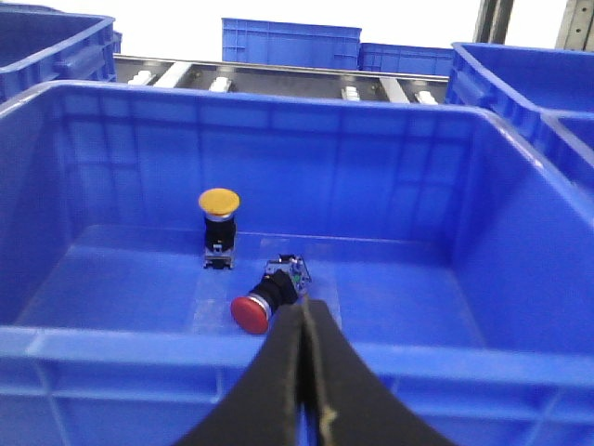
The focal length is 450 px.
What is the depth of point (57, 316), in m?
0.38
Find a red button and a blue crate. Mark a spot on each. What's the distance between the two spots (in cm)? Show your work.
Red button: at (248, 313), depth ≈ 37.8 cm
Blue crate: at (251, 41), depth ≈ 113.9 cm
Gap in the image plane ≈ 51.8 cm
Depth gap = 113.9 − 37.8 = 76.1 cm
Distance = √(gap in the image plane² + depth gap²) = √(51.8² + 76.1²) = 92.1 cm
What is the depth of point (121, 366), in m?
0.17
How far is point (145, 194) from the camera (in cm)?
47.0
